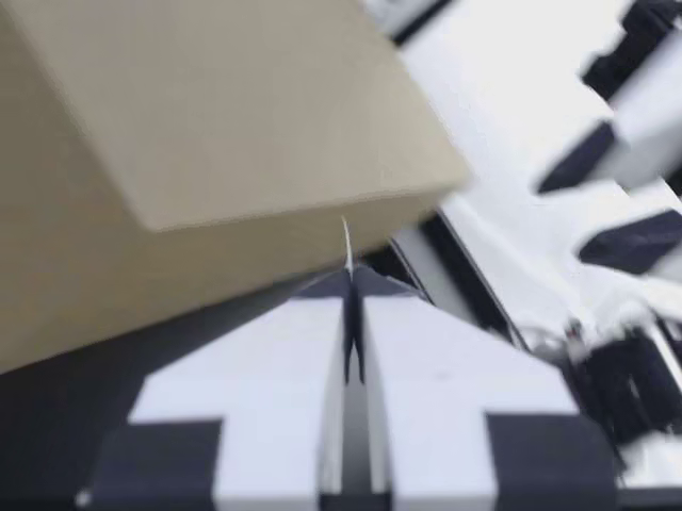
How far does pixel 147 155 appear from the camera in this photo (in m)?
0.253

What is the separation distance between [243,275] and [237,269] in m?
0.028

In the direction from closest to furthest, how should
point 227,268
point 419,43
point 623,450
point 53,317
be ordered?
point 53,317
point 227,268
point 623,450
point 419,43

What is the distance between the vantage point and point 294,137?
34.6cm

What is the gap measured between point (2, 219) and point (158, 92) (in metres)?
0.079

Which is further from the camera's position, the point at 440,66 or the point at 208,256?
the point at 440,66

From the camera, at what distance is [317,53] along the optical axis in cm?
43.8

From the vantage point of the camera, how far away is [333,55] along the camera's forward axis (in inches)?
17.98

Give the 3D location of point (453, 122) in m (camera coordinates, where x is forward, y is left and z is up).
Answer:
(0.801, -0.107, 0.152)

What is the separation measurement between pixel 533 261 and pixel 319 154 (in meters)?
0.570

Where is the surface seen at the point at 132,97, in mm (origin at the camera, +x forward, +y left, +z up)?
(266, 90, 61)

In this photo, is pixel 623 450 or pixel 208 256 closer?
pixel 208 256

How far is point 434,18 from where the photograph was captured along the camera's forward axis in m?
0.729

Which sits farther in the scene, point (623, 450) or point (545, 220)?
point (545, 220)

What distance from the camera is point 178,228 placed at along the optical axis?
0.244 meters

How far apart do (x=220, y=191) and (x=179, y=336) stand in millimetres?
141

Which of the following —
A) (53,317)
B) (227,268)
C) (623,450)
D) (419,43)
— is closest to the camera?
(53,317)

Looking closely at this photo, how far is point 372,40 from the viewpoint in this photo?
21.38 inches

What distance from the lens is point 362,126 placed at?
424mm

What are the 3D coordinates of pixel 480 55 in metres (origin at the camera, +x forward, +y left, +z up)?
(0.757, -0.131, 0.219)

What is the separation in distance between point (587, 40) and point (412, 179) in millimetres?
395

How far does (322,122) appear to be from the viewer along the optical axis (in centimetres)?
38.1

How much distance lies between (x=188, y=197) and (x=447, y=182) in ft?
0.879
